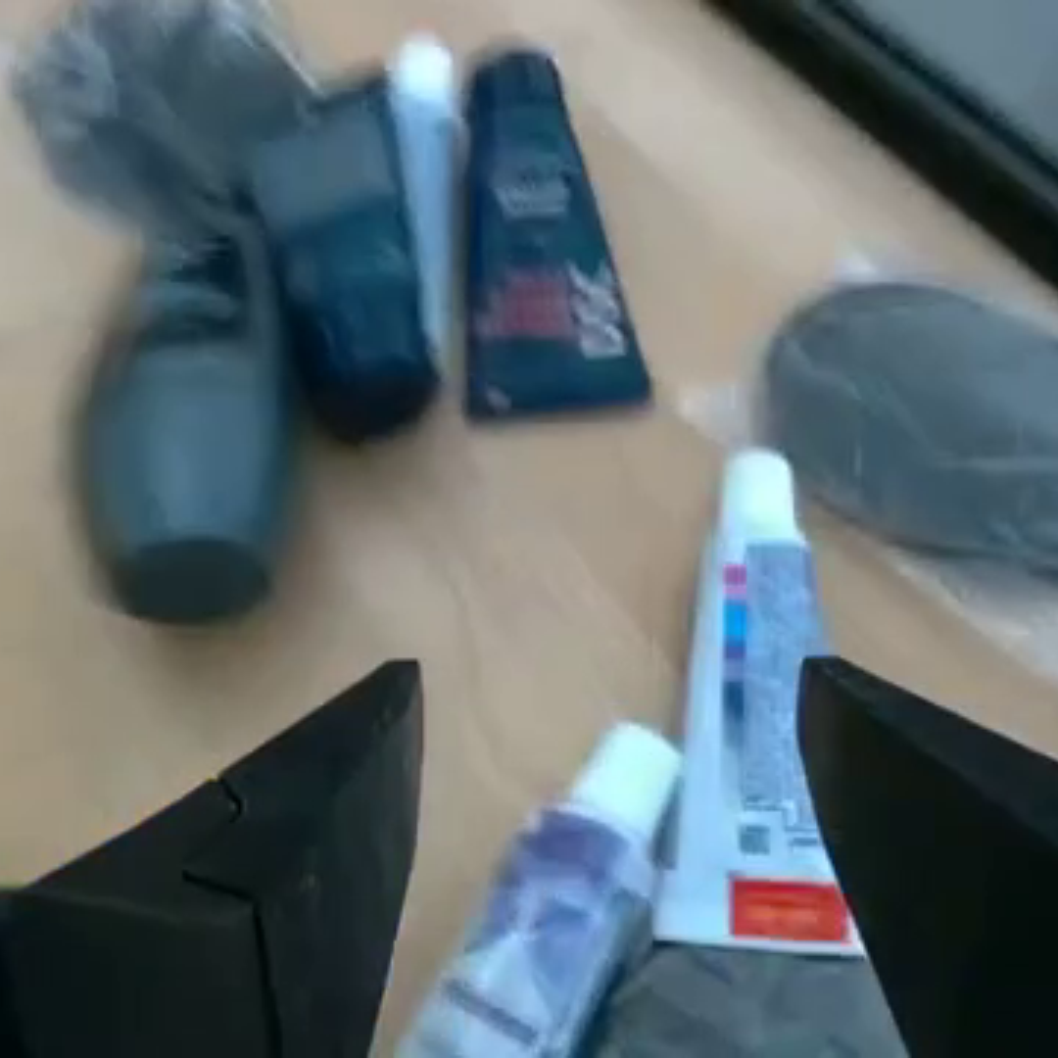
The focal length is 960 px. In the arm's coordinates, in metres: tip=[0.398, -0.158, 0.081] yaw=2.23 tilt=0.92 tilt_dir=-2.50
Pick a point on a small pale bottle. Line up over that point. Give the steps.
Small pale bottle: at (556, 880)
Spot straight below the gripper: (566, 848)
Gap right in the picture ~ -0.001 m
Gap up in the picture ~ -0.005 m
Picture right, in the arm's axes = (cos(yaw), sin(yaw)) = (cos(2.23), sin(2.23)) = (-0.612, 0.790)
Picture up, in the arm's axes = (-sin(yaw), cos(yaw)) = (-0.790, -0.612)
Move = gap right * picture right + gap up * picture up = -0.001 * (-0.612, 0.790) + (-0.005) * (-0.790, -0.612) = (0.005, 0.002) m
New position = tip + move = (0.398, -0.158) + (0.005, 0.002) = (0.403, -0.156) m
Distance to move = sqrt(0.005**2 + 0.002**2) = 0.005 m
Already lined up (within 0.02 m)? 0.005 < 0.02, so yes
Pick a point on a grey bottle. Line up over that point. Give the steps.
Grey bottle: at (186, 442)
Spot straight below the gripper: (566, 848)
Gap right in the picture ~ -0.070 m
Gap up in the picture ~ 0.066 m
Picture right, in the arm's axes = (cos(yaw), sin(yaw)) = (cos(2.23), sin(2.23)) = (-0.612, 0.790)
Picture up, in the arm's axes = (-sin(yaw), cos(yaw)) = (-0.790, -0.612)
Move = gap right * picture right + gap up * picture up = -0.070 * (-0.612, 0.790) + 0.066 * (-0.790, -0.612) = (-0.009, -0.096) m
New position = tip + move = (0.398, -0.158) + (-0.009, -0.096) = (0.389, -0.254) m
Distance to move = sqrt((-0.009)**2 + (-0.096)**2) = 0.096 m
Already lined up (within 0.02 m)? 0.096 >= 0.02, so no
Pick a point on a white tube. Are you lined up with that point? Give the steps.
White tube: at (753, 706)
Spot straight below the gripper: (566, 848)
Gap right in the picture ~ 0.037 m
Gap up in the picture ~ 0.028 m
Picture right, in the arm's axes = (cos(yaw), sin(yaw)) = (cos(2.23), sin(2.23)) = (-0.612, 0.790)
Picture up, in the arm's axes = (-sin(yaw), cos(yaw)) = (-0.790, -0.612)
Move = gap right * picture right + gap up * picture up = 0.037 * (-0.612, 0.790) + 0.028 * (-0.790, -0.612) = (-0.045, 0.012) m
New position = tip + move = (0.398, -0.158) + (-0.045, 0.012) = (0.353, -0.146) m
Distance to move = sqrt((-0.045)**2 + 0.012**2) = 0.047 m
Lined up (within 0.02 m)? 0.047 >= 0.02, so no
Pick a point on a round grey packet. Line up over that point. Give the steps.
Round grey packet: at (983, 427)
Spot straight below the gripper: (566, 848)
Gap right in the picture ~ 0.102 m
Gap up in the picture ~ 0.098 m
Picture right, in the arm's axes = (cos(yaw), sin(yaw)) = (cos(2.23), sin(2.23)) = (-0.612, 0.790)
Picture up, in the arm's axes = (-sin(yaw), cos(yaw)) = (-0.790, -0.612)
Move = gap right * picture right + gap up * picture up = 0.102 * (-0.612, 0.790) + 0.098 * (-0.790, -0.612) = (-0.140, 0.021) m
New position = tip + move = (0.398, -0.158) + (-0.140, 0.021) = (0.258, -0.137) m
Distance to move = sqrt((-0.140)**2 + 0.021**2) = 0.142 m
Already lined up (within 0.02 m)? 0.142 >= 0.02, so no
